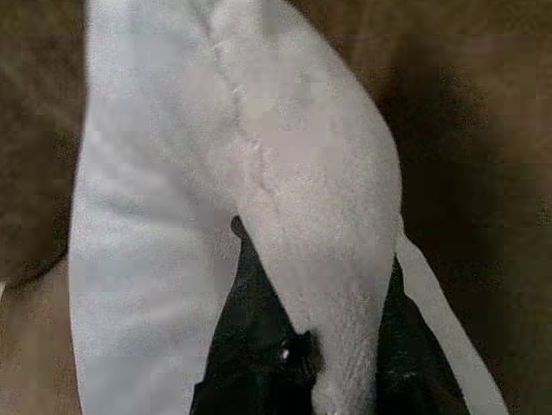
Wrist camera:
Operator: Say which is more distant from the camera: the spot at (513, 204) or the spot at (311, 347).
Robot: spot at (513, 204)
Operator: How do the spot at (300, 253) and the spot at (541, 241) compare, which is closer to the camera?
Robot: spot at (300, 253)
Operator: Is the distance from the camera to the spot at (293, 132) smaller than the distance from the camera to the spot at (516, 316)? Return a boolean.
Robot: True
